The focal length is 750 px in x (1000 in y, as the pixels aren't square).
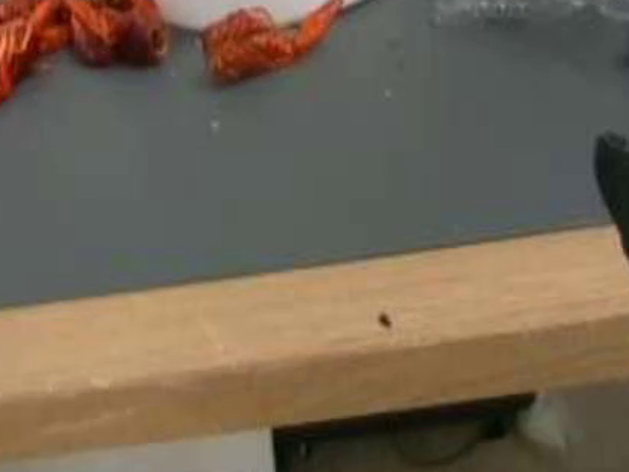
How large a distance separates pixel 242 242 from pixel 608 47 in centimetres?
22.3

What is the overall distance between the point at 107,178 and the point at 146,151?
0.086 feet

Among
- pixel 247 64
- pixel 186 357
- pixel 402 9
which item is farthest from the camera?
pixel 402 9

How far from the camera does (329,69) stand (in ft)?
1.387

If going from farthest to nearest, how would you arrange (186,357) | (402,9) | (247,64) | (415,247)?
(402,9) > (247,64) > (415,247) > (186,357)

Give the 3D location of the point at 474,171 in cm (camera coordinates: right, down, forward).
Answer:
(6.6, -2.1, 33.0)

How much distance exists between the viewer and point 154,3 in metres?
0.456

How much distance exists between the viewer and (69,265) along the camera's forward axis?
11.92 inches

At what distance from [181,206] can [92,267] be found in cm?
4.7

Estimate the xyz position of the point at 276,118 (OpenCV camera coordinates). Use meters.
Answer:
(-0.022, -0.046, 0.384)

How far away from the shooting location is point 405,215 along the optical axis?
311 mm

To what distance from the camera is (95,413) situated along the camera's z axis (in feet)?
0.840

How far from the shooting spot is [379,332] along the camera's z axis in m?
0.262

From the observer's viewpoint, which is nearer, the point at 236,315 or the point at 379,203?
the point at 236,315

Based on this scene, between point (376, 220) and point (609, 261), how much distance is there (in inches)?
3.34

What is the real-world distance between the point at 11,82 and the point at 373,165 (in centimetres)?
24.3

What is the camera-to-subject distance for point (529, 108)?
367 mm

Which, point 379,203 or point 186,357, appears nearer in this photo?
point 186,357

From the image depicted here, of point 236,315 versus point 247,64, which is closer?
point 236,315

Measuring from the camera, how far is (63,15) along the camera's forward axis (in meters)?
0.492

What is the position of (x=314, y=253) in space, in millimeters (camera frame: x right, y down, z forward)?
(-2, 5, 297)

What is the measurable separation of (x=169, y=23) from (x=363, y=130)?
190mm

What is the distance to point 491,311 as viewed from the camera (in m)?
0.265
